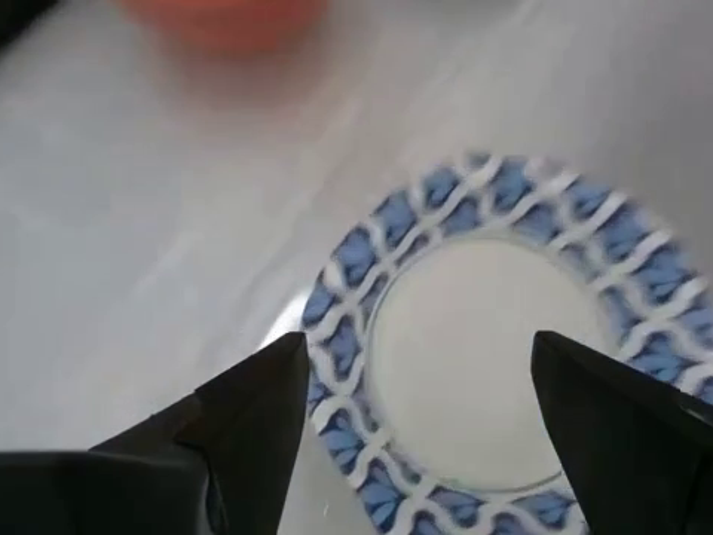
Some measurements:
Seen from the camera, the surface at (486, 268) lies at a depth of 26.0 cm.
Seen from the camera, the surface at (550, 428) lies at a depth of 9.5 cm.
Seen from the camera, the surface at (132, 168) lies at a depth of 27.8 cm.
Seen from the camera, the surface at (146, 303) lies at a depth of 25.7 cm.
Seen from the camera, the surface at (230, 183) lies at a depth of 27.6 cm.
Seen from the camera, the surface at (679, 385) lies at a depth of 21.7 cm.
